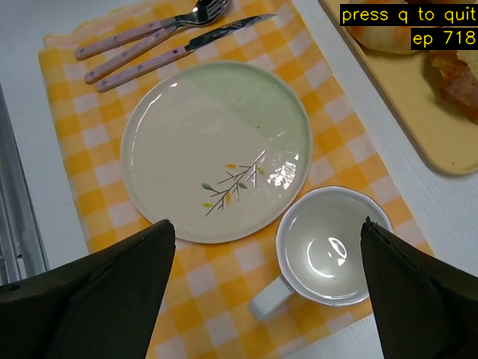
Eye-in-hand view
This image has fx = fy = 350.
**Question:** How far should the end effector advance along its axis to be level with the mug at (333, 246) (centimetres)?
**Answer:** 8.9

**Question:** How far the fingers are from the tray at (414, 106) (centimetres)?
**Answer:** 30.0

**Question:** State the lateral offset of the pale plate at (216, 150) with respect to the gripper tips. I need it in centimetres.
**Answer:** left by 6.7

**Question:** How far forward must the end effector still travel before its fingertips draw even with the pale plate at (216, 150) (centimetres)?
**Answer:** 19.1

